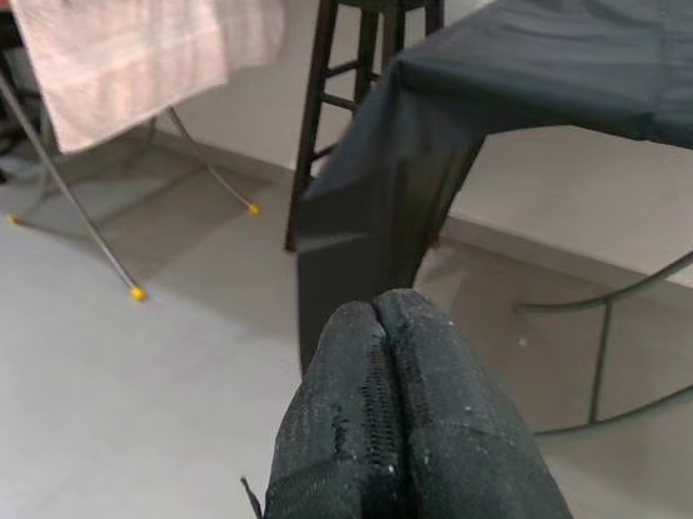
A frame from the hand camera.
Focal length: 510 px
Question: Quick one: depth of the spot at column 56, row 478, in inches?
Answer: 33.1

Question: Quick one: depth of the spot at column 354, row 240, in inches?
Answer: 19.4

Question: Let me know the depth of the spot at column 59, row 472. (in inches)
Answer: 33.4

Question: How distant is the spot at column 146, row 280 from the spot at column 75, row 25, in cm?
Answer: 62.5

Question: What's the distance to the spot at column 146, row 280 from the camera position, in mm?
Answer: 1208

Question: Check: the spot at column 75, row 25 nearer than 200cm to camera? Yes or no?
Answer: Yes.

